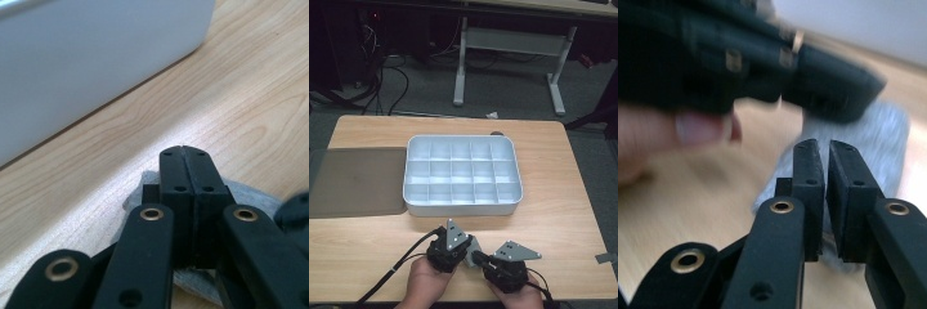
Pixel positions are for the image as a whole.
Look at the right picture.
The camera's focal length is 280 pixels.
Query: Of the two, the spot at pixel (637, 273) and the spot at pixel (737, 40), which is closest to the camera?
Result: the spot at pixel (737, 40)
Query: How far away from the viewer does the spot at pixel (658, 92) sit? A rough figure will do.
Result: 9 cm
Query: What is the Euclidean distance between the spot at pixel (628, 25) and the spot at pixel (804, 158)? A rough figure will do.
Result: 6 cm
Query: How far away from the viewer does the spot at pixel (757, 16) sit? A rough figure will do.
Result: 11 cm
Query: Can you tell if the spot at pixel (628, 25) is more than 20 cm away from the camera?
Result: no
